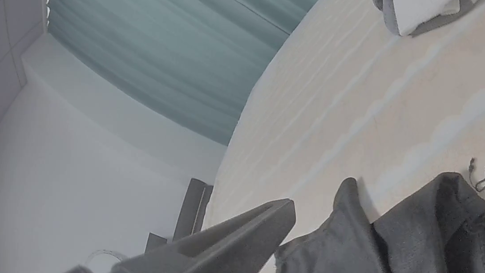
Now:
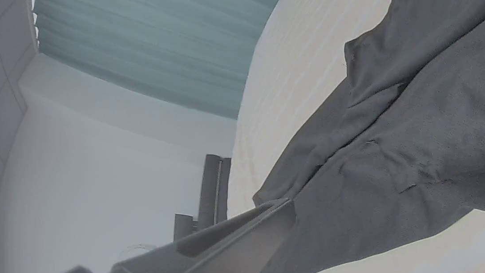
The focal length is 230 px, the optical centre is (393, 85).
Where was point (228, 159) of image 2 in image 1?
[211, 187]
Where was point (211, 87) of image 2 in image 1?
[206, 111]
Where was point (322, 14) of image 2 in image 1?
[293, 136]
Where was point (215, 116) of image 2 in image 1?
[207, 139]
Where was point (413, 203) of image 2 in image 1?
out of view
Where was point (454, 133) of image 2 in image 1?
out of view
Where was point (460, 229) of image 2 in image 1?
out of view
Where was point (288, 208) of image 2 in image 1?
on the gripper
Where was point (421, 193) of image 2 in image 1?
out of view
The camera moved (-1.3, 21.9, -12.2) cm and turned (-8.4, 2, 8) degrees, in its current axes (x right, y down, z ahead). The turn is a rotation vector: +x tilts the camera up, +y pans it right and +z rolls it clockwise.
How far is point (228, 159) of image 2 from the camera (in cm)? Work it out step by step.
In image 1: (211, 187)
Lens distortion: too large to triangulate
Depth ≈ 196.1 cm
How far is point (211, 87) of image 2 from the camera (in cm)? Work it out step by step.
In image 1: (206, 111)
Lens distortion: too large to triangulate
Depth ≈ 191.4 cm
